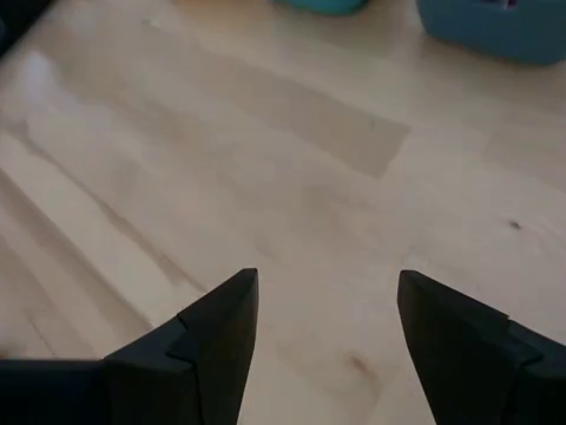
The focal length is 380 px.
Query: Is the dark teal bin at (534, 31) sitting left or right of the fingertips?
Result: right
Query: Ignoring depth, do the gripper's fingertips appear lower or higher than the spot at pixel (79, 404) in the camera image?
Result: higher
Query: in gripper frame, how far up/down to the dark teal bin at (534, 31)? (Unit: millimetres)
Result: up: 81
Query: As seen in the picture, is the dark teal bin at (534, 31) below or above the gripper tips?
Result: above
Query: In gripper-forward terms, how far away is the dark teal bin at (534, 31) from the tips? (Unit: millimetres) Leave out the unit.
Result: 172
